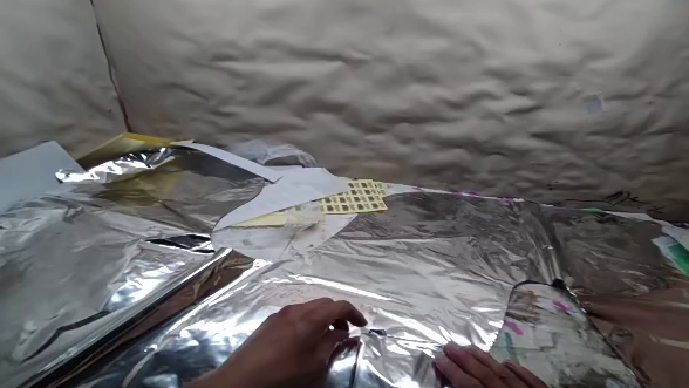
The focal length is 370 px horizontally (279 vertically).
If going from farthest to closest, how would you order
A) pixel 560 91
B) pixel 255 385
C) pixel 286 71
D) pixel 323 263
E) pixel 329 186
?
pixel 329 186 > pixel 286 71 > pixel 560 91 > pixel 323 263 > pixel 255 385

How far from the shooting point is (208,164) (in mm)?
738

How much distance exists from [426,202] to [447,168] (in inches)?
3.86

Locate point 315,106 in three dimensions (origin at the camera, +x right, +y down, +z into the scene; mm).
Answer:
(-50, -214, 674)

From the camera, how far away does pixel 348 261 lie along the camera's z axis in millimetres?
518

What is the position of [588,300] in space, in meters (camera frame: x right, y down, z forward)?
(0.328, 0.189, 0.467)

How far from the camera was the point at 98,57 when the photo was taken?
67.0 centimetres

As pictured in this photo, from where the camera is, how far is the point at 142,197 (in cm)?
67.6

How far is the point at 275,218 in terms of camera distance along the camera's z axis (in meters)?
0.601

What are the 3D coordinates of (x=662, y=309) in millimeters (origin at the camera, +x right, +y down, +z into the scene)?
(432, 208, 463)

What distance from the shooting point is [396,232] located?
594 millimetres

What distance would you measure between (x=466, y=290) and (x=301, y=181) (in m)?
0.405

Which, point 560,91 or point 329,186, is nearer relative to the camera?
point 560,91

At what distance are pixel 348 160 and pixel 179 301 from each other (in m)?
0.443

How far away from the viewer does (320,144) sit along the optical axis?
0.728m

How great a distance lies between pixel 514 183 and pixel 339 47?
46.6 centimetres

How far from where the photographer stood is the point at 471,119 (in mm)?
625

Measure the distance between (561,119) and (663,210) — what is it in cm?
35.4

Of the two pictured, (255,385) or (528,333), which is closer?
(255,385)

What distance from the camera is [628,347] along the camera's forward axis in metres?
0.398

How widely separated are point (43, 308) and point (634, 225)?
0.912 meters

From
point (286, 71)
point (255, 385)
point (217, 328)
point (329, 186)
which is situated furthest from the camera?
point (329, 186)

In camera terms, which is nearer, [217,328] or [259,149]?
[217,328]
